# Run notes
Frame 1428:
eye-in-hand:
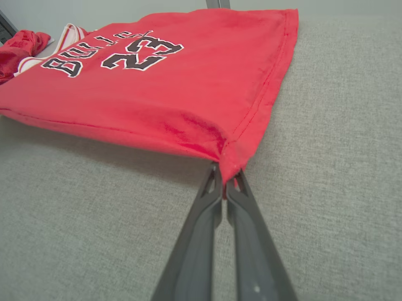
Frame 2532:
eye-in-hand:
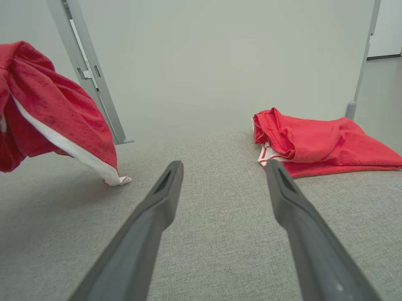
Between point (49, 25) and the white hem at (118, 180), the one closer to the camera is the white hem at (118, 180).
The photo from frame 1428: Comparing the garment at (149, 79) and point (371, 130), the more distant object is the garment at (149, 79).
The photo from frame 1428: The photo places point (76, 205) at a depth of 19.6 centimeters.
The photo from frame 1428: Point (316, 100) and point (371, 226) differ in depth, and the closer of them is point (371, 226).
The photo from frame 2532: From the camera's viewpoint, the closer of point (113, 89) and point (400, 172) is point (400, 172).
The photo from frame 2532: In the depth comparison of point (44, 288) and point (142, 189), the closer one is point (44, 288).
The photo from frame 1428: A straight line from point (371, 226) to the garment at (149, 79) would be 23.0 centimeters long.
